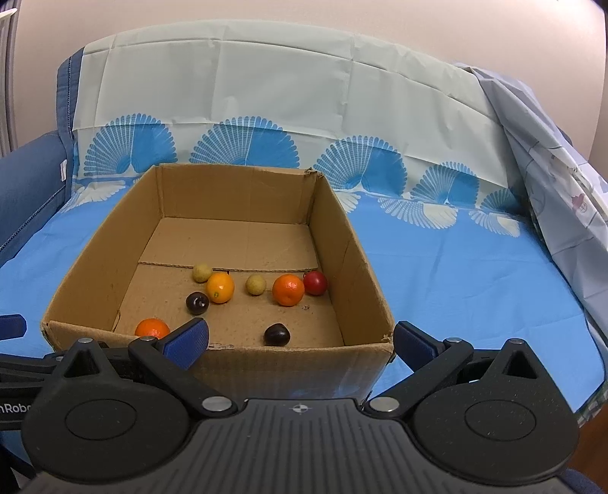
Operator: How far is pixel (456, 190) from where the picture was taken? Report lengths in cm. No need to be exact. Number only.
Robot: 76
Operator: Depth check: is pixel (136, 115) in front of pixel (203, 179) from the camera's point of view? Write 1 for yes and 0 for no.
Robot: 0
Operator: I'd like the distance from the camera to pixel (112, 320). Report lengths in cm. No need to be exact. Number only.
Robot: 27
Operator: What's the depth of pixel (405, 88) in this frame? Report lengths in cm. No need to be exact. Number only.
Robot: 62
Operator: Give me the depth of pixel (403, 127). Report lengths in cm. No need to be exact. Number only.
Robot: 67
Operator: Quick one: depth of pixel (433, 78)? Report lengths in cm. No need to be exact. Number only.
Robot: 62
